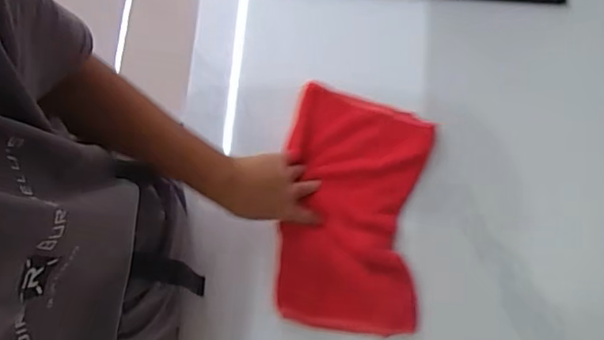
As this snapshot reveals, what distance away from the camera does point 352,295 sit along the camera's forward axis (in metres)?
0.644

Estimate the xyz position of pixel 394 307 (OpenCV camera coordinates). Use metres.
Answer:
(0.109, 0.162, 0.640)

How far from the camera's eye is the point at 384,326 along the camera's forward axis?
645mm

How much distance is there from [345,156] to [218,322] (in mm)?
344

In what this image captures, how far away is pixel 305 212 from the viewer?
0.648 m

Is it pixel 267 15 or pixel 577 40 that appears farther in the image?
pixel 267 15

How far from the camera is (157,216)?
22.61 inches

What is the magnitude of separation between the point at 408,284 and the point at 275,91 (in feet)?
1.057

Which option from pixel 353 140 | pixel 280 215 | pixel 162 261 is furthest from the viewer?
pixel 353 140

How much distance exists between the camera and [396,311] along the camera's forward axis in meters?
0.640

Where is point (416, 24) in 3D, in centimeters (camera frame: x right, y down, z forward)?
(15.9, -20.1, 75.2)

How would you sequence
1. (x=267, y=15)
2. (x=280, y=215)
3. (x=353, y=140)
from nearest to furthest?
(x=280, y=215), (x=353, y=140), (x=267, y=15)

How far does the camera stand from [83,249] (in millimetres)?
394

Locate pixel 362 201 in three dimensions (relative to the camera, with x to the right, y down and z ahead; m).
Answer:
(0.077, 0.040, 0.681)

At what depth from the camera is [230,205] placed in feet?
1.940

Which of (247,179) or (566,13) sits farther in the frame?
(566,13)

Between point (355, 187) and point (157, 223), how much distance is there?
25.1cm

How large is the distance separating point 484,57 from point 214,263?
50.3cm

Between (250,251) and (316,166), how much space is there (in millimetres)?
224

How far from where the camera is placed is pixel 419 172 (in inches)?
26.86

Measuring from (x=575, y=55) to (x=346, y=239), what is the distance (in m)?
0.384

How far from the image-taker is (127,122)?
0.543 m

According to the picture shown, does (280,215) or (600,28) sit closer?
(280,215)
